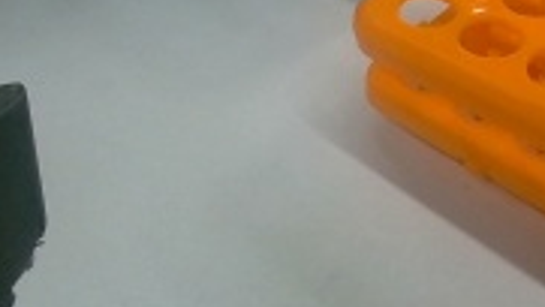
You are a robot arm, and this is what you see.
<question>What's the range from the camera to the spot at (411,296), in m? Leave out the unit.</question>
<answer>0.189</answer>
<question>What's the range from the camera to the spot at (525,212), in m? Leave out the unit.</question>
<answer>0.201</answer>
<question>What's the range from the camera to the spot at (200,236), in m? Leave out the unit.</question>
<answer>0.213</answer>
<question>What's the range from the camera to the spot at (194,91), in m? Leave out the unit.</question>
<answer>0.258</answer>
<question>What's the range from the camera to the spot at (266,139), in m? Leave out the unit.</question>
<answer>0.236</answer>
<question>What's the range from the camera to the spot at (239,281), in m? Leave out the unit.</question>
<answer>0.200</answer>
